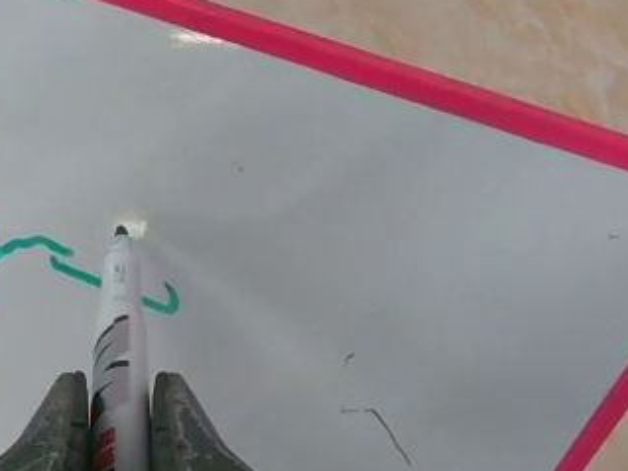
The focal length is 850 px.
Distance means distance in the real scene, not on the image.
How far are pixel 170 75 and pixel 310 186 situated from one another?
4.0 cm

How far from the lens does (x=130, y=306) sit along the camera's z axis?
6.20 inches

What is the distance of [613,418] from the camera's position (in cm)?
21.1

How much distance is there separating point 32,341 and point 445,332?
0.338 ft

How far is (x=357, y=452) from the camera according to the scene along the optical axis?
21.7cm

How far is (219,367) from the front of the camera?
0.691 feet

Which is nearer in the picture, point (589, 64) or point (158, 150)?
point (158, 150)

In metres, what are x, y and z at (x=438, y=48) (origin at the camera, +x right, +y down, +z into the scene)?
(0.060, -0.095, 0.457)

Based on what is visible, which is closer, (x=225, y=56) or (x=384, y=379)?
(x=225, y=56)

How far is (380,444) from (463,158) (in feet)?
0.242

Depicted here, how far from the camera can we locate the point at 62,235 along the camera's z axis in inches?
7.93

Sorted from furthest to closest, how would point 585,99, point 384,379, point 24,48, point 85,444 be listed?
point 585,99 > point 384,379 > point 24,48 > point 85,444

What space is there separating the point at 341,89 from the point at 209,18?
3.2 centimetres

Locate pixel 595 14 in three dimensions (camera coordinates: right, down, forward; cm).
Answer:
(14.1, -11.3, 47.8)

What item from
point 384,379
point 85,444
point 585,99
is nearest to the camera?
point 85,444

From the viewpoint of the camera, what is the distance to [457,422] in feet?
0.699

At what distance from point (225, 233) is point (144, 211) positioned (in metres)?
0.020

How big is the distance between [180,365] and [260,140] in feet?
0.198

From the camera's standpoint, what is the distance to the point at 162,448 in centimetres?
10.4

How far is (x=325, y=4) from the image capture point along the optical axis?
1.489 ft

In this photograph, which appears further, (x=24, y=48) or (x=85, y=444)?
(x=24, y=48)

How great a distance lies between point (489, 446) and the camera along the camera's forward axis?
214mm

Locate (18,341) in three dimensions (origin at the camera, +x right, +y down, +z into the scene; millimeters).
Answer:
(-77, 28, 213)
